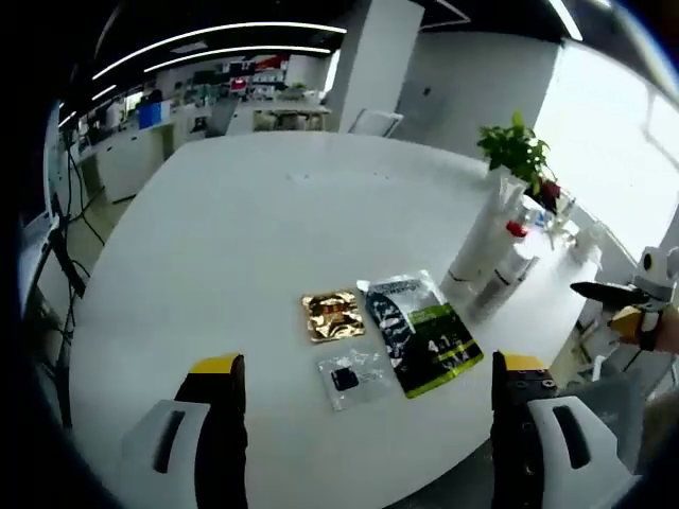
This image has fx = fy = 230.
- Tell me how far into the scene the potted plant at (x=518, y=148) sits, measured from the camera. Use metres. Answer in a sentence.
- In this image, the depth of the potted plant at (x=518, y=148) is roughly 0.683 metres.
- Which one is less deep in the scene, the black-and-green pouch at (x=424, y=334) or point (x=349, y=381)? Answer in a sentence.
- Between the black-and-green pouch at (x=424, y=334) and point (x=349, y=381), the one that comes first in depth is point (x=349, y=381).
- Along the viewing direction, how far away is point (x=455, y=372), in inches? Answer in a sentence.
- Seen from the camera, point (x=455, y=372) lies at a depth of 8.6 inches.
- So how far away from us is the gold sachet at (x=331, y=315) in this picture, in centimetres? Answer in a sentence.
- The camera is separated from the gold sachet at (x=331, y=315) by 24.9 centimetres.
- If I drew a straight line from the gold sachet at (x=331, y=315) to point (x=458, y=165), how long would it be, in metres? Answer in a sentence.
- Going straight from the gold sachet at (x=331, y=315) to point (x=458, y=165) covers 1.068 metres.
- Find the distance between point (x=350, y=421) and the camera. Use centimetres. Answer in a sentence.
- Point (x=350, y=421) is at a depth of 16.7 centimetres.
